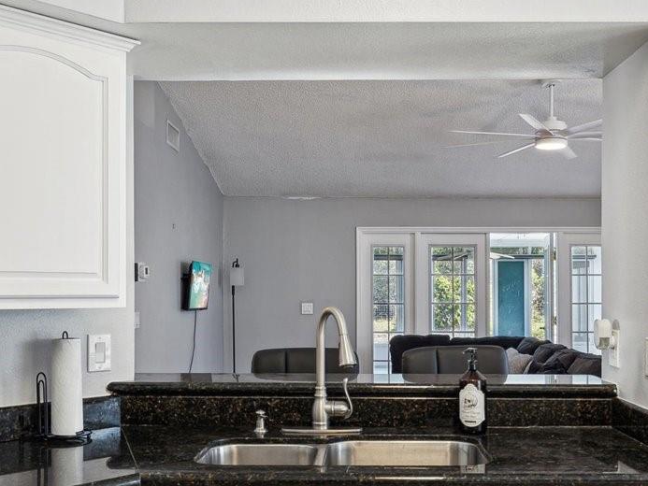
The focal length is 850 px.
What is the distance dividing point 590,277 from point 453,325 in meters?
1.65

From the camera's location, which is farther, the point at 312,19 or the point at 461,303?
the point at 461,303

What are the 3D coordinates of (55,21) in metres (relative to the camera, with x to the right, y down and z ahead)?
(-0.70, -0.58, 2.27)

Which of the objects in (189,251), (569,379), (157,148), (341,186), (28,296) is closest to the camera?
(28,296)

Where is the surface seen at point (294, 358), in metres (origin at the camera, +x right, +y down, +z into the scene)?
(-0.18, 0.72, 5.19)

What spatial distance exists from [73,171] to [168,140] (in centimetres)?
410

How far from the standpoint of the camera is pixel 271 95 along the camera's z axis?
6.73m

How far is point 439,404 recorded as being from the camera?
2.71 meters

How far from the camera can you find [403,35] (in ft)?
8.12

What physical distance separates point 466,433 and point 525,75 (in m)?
1.25

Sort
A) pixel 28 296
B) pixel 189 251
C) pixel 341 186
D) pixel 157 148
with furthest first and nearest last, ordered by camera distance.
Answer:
pixel 341 186 > pixel 189 251 > pixel 157 148 > pixel 28 296

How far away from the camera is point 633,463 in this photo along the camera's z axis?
214 centimetres

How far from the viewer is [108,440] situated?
97.2 inches

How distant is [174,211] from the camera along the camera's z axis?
6.51 m

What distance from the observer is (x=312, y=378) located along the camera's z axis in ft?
9.51

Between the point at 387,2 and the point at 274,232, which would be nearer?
the point at 387,2

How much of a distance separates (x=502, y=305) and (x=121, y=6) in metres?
7.80

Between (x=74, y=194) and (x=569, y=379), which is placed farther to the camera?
(x=569, y=379)

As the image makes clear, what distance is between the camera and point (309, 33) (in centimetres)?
248

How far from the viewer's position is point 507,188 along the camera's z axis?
9151 mm

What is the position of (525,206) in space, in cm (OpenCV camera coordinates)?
(229, -40, 961)

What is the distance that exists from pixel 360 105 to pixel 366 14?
4548 mm

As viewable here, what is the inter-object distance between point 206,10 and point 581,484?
1595 millimetres
